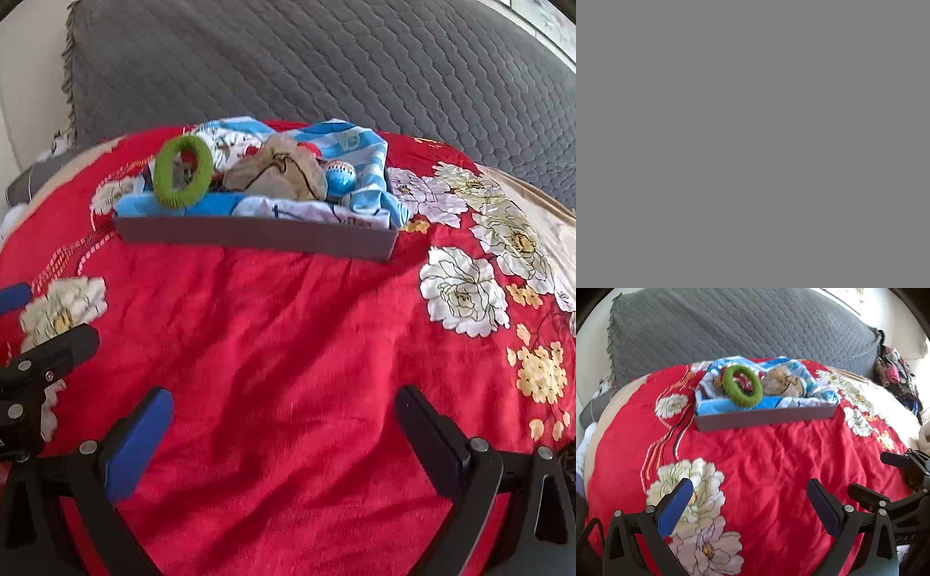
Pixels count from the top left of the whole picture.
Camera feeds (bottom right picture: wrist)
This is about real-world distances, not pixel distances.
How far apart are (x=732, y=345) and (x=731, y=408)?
19.85 inches

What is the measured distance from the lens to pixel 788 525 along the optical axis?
137 millimetres

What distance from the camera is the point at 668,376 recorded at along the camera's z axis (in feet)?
1.23

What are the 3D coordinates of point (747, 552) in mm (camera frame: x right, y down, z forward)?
(-4, 123, 112)

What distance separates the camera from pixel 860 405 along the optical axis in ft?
1.05

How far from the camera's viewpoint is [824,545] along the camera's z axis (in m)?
0.11

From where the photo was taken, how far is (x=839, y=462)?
19.2 centimetres

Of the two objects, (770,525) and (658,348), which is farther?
(658,348)

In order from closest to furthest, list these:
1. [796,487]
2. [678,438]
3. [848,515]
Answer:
[848,515], [796,487], [678,438]

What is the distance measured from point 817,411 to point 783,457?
131mm

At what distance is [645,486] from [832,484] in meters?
0.28

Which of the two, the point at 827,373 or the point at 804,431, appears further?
the point at 827,373

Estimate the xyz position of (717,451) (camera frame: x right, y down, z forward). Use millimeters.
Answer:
(-54, 18, 215)

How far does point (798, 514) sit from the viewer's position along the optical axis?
0.15 meters

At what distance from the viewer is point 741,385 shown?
237 millimetres

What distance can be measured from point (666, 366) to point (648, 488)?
595mm

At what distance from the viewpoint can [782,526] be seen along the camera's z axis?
0.450 feet

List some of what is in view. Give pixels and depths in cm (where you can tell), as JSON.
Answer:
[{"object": "big grey quilted cushion", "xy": [731, 328], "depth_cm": 47.4}, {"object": "green fuzzy ring", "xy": [743, 389]}, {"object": "blue-and-white striped cloth", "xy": [810, 376], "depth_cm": 31.6}, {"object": "shallow grey tray", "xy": [766, 418], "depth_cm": 24.7}, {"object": "beige drawstring pouch", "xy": [783, 384], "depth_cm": 24.4}]
